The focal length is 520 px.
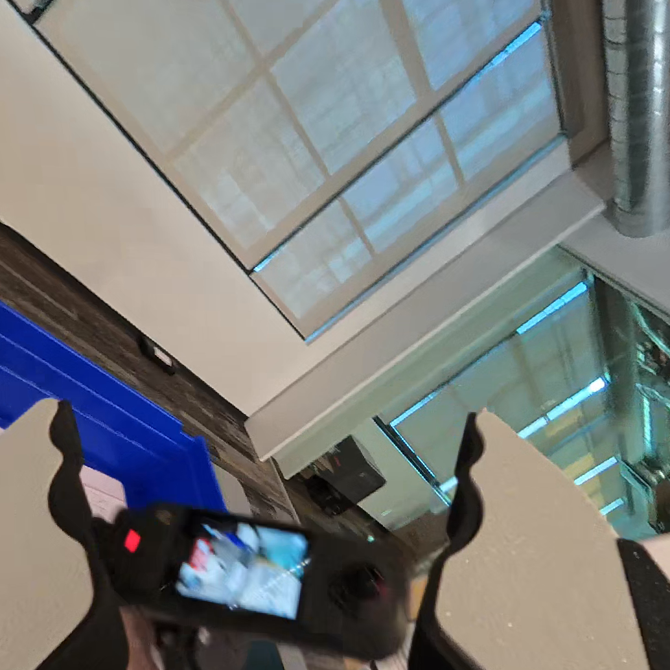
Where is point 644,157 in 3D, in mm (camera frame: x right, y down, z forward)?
(1515, -824, 3100)

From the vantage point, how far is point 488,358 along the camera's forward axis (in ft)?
15.90

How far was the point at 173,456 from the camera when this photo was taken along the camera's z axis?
592mm

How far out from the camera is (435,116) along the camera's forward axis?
11.072ft

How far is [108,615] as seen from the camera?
0.06 m

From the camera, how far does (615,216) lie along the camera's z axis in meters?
3.64

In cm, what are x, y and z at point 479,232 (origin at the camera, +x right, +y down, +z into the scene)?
(92.7, -61.9, 388.1)

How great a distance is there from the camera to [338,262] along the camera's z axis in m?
3.61

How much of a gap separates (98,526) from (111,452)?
390mm

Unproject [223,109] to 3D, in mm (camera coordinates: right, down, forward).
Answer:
(-586, -1072, 2837)

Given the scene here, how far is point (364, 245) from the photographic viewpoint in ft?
11.90

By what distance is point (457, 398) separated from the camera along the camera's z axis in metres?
4.98

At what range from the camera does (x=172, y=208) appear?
9.425 ft
